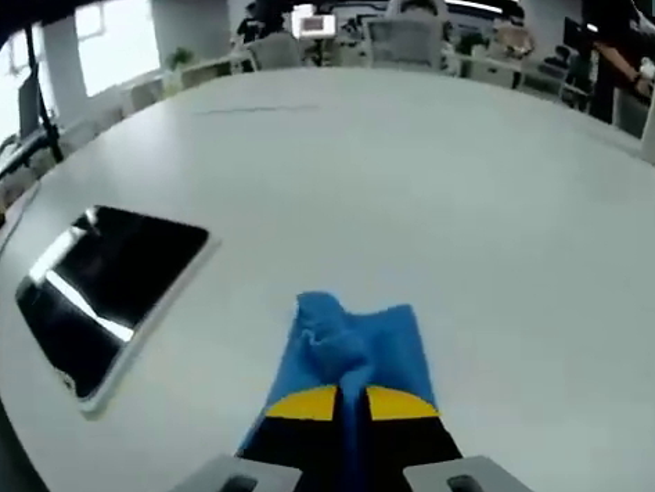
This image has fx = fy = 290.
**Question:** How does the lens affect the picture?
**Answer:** The wide-angle lens makes straight edges, like the table's, look curved.

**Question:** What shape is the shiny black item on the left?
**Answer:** It is a flat rectangle with rounded corners.

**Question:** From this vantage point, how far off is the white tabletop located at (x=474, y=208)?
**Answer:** 22.8 centimeters

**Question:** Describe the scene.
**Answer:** A black gripper with yellow tips holds a blue cloth over a large white table. A flat device with a glossy black surface lies to the left. Behind the table is an office with chairs, windows and a few people.

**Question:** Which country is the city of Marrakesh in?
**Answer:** Morocco

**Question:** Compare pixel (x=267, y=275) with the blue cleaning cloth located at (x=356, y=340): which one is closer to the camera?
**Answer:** the blue cleaning cloth located at (x=356, y=340)

